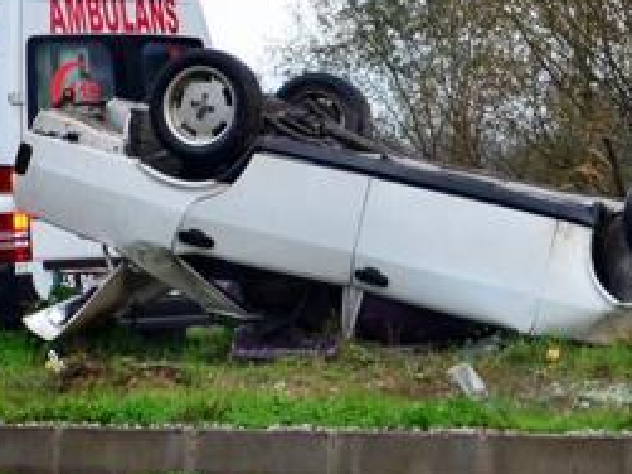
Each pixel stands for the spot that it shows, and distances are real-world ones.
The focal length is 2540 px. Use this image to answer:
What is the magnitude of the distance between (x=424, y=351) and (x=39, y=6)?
4547 millimetres

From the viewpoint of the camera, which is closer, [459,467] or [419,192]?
[459,467]

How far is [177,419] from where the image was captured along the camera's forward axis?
414 inches

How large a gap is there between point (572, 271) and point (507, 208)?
443 mm

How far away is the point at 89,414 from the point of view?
1086 cm

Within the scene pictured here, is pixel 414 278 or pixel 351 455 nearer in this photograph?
pixel 351 455

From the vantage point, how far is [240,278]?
1330 centimetres

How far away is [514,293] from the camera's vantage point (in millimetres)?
12265

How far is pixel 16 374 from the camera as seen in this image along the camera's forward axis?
1325 centimetres

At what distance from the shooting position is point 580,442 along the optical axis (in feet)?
29.6

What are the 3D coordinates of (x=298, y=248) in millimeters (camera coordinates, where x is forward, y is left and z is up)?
(12820, 88, -57)

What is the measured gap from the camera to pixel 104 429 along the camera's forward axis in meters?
10.2

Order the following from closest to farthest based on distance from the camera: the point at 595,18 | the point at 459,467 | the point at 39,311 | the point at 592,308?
1. the point at 459,467
2. the point at 592,308
3. the point at 39,311
4. the point at 595,18

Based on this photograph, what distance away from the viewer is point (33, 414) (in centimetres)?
1096

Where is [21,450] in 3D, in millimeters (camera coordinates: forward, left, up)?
(10403, 1202, -870)

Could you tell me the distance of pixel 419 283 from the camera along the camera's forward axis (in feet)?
41.0

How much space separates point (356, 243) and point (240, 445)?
298cm

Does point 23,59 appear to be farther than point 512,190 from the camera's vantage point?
Yes

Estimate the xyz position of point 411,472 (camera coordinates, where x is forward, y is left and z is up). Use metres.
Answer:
(9.36, -0.35, -0.87)

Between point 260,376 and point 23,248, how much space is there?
4122mm

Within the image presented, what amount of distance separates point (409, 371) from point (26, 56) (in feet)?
16.3

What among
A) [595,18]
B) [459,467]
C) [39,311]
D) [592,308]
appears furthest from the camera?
[595,18]

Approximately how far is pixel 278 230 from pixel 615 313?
6.00 ft
